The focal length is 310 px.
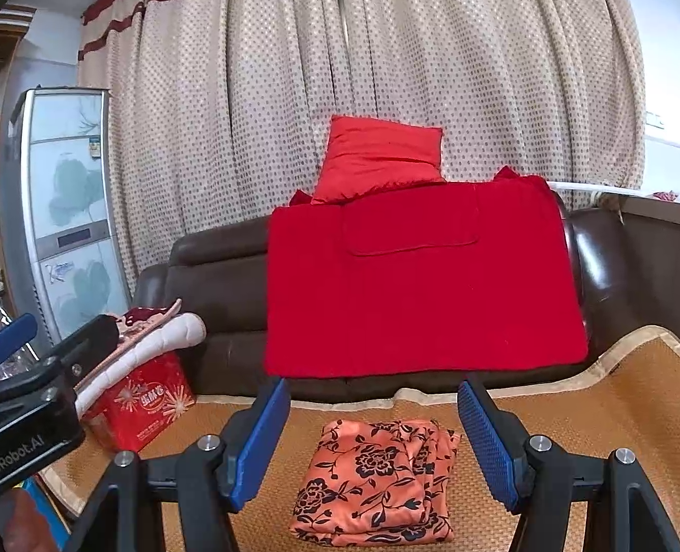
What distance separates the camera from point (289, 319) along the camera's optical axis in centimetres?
83.7

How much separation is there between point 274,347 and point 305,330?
98 mm

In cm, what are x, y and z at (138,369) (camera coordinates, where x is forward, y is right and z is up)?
(63.6, -50.8, -22.0)

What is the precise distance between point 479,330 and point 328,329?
0.386 meters

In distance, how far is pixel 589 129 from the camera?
82.6cm

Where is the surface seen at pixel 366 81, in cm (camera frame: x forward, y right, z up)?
(100.1, 8.3, 72.8)

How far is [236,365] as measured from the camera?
82.6 cm

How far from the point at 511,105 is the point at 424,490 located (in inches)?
45.07

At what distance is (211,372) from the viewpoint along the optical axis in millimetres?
838

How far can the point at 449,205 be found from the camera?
815mm

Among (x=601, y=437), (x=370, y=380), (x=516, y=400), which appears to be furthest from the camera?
(x=370, y=380)

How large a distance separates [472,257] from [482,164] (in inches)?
18.69

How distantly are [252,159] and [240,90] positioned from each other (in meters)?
0.295

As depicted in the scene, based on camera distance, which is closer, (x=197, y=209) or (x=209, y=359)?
(x=209, y=359)

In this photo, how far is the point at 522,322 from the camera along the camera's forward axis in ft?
2.213

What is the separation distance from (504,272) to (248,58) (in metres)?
1.178

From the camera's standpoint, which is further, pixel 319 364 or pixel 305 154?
pixel 305 154

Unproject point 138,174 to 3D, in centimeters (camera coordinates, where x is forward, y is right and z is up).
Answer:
(115.7, -92.6, 47.3)

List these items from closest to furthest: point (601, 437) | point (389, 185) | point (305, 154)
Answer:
point (601, 437), point (389, 185), point (305, 154)

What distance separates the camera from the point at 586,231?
2.465ft

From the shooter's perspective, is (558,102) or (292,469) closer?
(292,469)

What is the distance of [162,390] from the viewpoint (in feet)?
2.272

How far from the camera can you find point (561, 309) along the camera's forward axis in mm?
655
